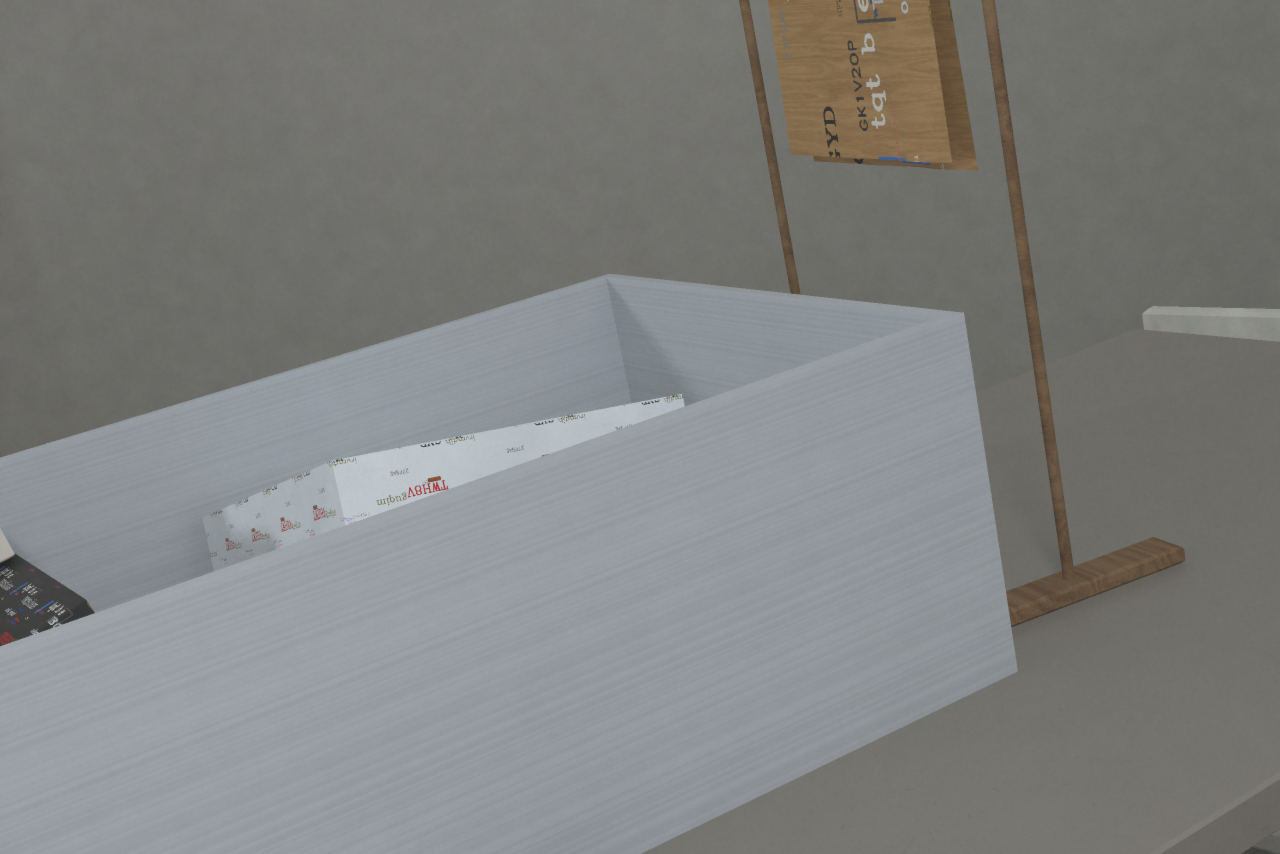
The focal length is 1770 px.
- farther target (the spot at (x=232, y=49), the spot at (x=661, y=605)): the spot at (x=232, y=49)
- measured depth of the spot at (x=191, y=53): 13.8 ft
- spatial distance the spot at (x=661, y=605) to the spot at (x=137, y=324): 12.2 ft
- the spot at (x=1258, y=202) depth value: 13.6 ft
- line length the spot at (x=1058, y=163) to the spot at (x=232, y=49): 6.4 ft
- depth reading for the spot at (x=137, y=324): 14.4 ft
